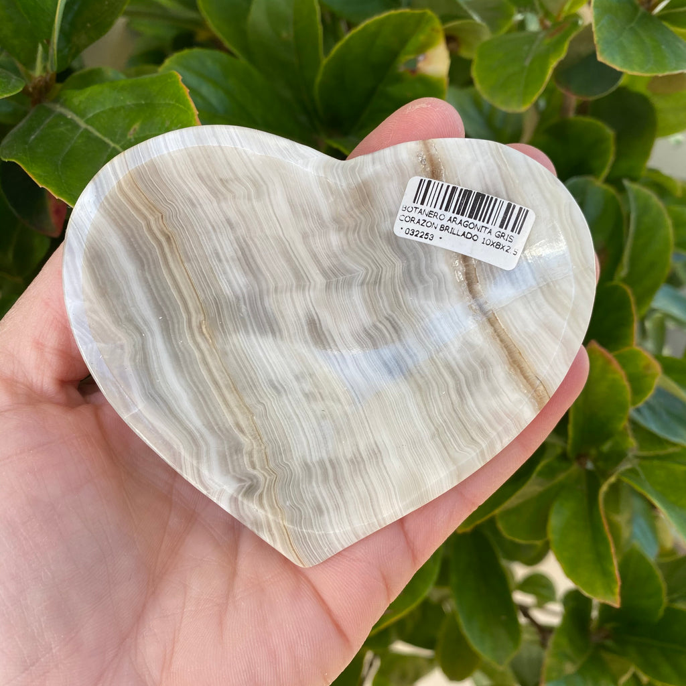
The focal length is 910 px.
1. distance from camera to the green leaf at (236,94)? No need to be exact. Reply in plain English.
Close to 19 centimeters.
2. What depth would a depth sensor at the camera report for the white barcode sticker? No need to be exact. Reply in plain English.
Looks like 18 centimeters.
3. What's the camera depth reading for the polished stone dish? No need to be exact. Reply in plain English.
It's roughly 18 centimeters from the lens.
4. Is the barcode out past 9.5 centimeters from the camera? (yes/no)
yes
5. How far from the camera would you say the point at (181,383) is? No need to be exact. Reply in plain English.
The point at (181,383) sits about 18 centimeters away.
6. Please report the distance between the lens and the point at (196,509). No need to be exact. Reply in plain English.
Roughly 19 centimeters from the viewpoint.
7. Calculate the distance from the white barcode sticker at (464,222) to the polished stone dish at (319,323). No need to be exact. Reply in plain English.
The distance is about 3 centimeters.
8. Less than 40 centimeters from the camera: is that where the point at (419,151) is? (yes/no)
yes
